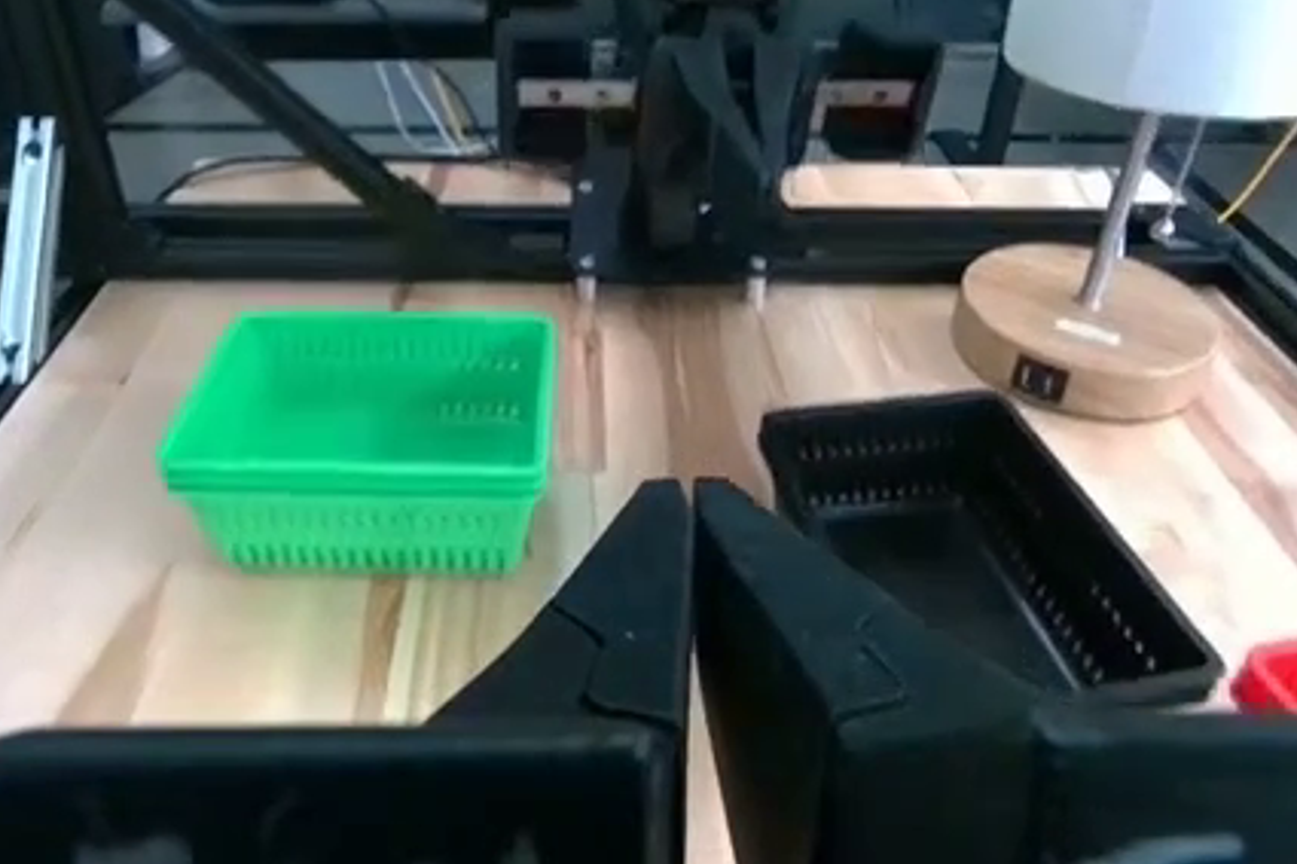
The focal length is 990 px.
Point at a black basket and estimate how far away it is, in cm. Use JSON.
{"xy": [920, 480], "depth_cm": 44.6}
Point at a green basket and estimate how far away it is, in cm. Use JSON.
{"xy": [410, 435], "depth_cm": 48.9}
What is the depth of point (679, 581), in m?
0.078
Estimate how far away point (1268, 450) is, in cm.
50.6
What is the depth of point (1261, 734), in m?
0.035
